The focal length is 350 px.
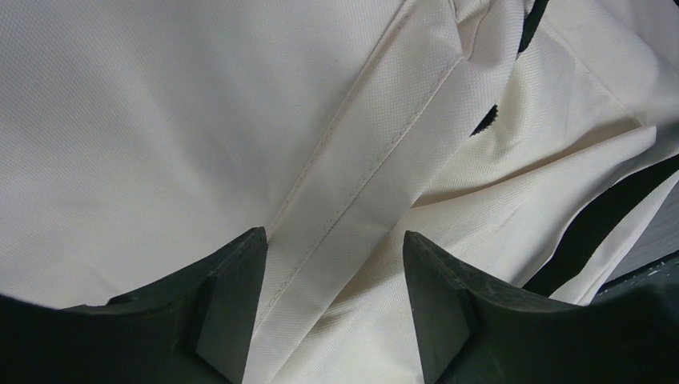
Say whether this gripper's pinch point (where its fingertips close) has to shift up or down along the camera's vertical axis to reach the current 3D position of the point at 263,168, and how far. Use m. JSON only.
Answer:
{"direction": "up", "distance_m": 0.029}

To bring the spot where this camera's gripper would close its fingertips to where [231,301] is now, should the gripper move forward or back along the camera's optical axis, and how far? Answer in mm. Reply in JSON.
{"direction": "back", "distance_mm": 48}

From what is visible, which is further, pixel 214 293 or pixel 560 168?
pixel 560 168

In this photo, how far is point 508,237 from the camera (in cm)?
19.3

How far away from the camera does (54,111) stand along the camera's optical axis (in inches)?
4.93

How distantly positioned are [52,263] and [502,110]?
8.49 inches

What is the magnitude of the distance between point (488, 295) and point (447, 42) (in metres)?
0.09

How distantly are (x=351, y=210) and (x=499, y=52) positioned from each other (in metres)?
0.09

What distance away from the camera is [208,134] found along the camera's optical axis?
0.14 meters

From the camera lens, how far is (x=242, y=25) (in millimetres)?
118

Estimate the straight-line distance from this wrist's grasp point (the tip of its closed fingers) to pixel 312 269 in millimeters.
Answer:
26

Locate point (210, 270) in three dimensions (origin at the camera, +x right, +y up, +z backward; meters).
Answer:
(-0.035, -0.021, -0.095)

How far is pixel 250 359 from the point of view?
0.18 meters

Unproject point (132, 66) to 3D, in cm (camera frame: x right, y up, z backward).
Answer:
(-7.6, 4.6, -12.5)

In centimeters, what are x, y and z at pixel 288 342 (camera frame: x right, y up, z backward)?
(-2.6, -7.7, -17.6)

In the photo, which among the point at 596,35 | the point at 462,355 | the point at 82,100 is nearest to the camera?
the point at 462,355

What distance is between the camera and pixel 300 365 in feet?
0.61

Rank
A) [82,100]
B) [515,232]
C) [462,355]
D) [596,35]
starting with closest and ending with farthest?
[462,355]
[82,100]
[596,35]
[515,232]

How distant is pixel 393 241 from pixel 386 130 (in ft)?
0.18

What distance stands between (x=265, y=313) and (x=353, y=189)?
7.8 cm

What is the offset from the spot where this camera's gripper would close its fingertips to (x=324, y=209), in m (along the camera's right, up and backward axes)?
(-0.003, 0.011, -0.008)

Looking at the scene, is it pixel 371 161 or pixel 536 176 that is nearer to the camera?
pixel 371 161

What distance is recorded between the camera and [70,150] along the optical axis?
135 mm

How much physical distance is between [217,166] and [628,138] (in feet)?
0.69

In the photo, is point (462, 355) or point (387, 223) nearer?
point (462, 355)

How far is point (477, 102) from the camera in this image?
132mm

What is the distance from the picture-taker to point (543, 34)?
0.14 m
